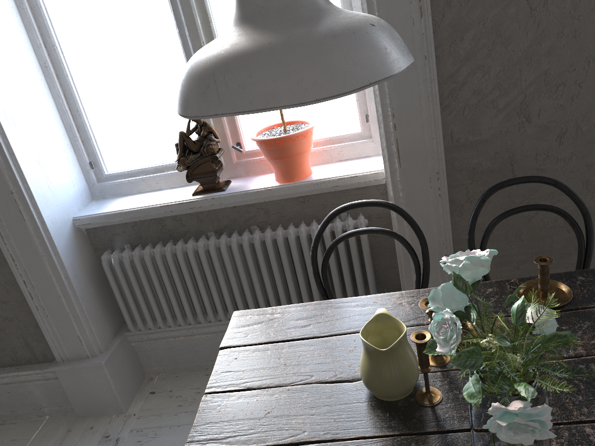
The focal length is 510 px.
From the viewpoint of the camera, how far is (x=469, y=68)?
168cm

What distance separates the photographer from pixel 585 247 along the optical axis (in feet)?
5.48

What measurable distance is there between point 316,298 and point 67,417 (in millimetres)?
1329

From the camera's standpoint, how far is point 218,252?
221 centimetres

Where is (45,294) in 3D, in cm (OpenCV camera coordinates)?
(-115, 30, 215)

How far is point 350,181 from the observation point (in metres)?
2.04

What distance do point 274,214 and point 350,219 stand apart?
333 millimetres

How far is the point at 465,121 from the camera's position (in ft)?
5.75

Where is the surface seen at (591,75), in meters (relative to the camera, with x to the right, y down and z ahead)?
(0.88, -0.48, 1.66)

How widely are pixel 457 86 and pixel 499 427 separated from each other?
123 cm

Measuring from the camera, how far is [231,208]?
7.20 ft

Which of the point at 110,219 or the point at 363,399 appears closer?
the point at 363,399

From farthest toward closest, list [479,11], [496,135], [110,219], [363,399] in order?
1. [110,219]
2. [496,135]
3. [479,11]
4. [363,399]

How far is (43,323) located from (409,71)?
183 centimetres

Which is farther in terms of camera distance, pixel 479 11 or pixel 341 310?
pixel 479 11

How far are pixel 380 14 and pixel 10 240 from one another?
165 centimetres

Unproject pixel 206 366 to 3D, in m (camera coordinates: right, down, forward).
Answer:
(-0.56, 0.71, 2.54)

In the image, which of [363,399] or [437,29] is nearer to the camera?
[363,399]

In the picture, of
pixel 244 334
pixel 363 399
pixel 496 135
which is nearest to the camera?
pixel 363 399

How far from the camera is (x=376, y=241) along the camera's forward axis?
87.0 inches

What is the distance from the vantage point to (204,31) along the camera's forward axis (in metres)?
2.07

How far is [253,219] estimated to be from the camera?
2.21 m

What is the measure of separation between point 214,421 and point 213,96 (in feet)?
2.69
